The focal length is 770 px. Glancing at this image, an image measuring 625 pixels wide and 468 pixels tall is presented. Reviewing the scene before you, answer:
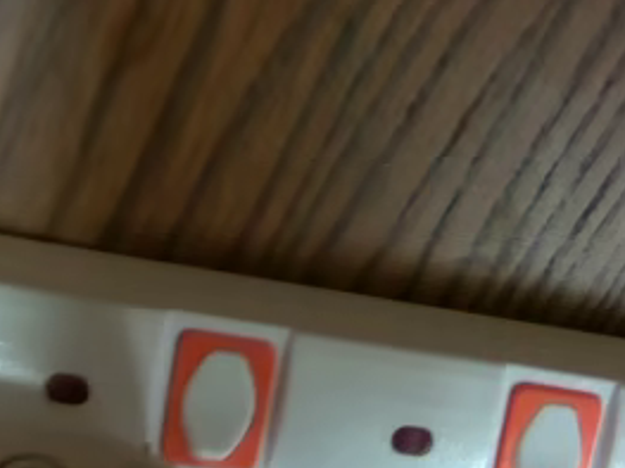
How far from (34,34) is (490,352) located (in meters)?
0.089

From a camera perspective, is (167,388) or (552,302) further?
(552,302)

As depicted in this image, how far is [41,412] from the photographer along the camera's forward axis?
4.40 inches

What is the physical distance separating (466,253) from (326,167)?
3.0cm

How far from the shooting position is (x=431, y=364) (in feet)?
0.409

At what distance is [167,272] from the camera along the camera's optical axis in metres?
0.128

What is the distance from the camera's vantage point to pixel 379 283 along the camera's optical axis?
14.1 centimetres

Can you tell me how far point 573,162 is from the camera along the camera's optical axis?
13.7cm

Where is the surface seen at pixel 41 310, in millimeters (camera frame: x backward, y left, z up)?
(-113, 41, -12)

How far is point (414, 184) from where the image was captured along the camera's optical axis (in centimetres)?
13.5

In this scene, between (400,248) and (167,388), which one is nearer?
(167,388)

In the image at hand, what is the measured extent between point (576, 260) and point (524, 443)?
3.6 centimetres

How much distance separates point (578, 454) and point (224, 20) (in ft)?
0.298

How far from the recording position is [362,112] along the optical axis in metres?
0.129

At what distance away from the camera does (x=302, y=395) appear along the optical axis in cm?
12.2

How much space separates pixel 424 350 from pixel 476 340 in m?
0.012

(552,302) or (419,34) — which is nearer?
(419,34)

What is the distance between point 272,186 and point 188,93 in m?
0.021

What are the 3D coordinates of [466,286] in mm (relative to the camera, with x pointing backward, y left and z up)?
(-144, -28, -10)

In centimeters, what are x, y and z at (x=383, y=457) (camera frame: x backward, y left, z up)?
(-12.5, -1.1, -3.6)

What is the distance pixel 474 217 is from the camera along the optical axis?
0.138 m
